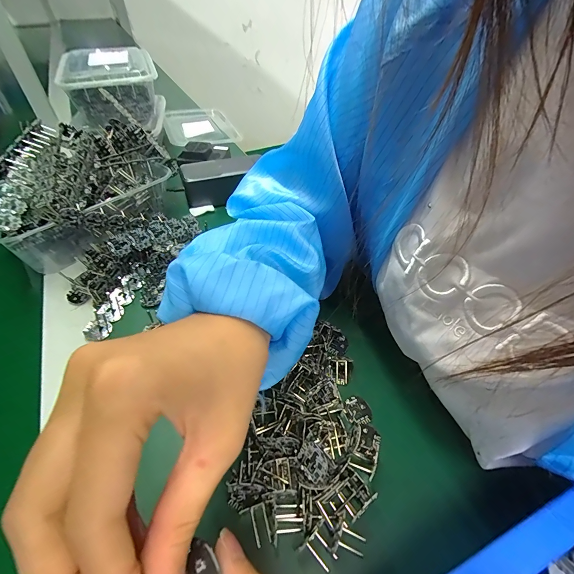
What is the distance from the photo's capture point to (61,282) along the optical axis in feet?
1.18

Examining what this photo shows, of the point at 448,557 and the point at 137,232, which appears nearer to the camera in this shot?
the point at 448,557

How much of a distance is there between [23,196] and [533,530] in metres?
0.49

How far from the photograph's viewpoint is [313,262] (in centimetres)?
24.0

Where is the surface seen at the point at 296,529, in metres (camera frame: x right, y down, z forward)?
(0.006, 0.163, 0.206)

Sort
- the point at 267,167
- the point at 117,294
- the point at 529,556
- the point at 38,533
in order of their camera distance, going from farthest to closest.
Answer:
the point at 117,294
the point at 267,167
the point at 529,556
the point at 38,533

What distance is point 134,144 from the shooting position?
0.41 metres

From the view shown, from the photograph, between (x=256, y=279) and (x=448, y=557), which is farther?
(x=448, y=557)

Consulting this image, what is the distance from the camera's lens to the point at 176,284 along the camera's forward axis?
0.551 feet

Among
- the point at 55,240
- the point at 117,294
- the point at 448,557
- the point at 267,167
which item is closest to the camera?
the point at 448,557

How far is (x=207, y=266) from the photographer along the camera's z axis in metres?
0.15

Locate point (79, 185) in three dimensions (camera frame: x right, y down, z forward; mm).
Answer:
(-235, -115, 349)

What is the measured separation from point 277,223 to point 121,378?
0.578 ft

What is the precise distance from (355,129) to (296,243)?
9.1 cm

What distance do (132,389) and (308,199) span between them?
0.21 meters

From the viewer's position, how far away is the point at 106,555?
88 mm

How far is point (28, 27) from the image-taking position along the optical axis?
1.71 m

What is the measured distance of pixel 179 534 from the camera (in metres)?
0.11

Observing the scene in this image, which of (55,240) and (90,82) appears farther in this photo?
(90,82)

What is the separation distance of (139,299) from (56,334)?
8.2 centimetres

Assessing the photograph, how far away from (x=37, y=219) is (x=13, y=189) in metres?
0.04

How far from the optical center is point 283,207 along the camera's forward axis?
0.27 meters

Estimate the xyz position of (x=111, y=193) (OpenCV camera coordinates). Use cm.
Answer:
(-22.5, -11.9, 39.3)
